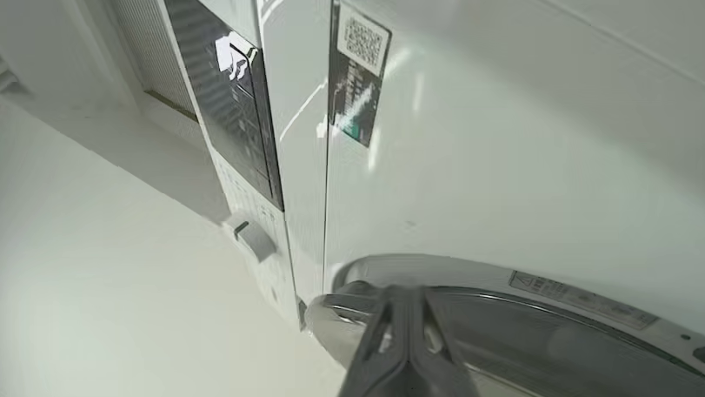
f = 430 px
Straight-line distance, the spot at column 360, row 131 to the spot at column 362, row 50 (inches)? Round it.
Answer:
Best guess: 2 inches.
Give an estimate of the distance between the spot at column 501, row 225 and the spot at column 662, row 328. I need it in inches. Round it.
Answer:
They're about 4 inches apart.
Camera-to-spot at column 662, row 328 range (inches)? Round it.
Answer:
It's roughly 8 inches from the lens.
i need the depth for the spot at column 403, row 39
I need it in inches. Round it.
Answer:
It's about 6 inches away.
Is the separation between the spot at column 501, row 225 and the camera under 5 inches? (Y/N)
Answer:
N
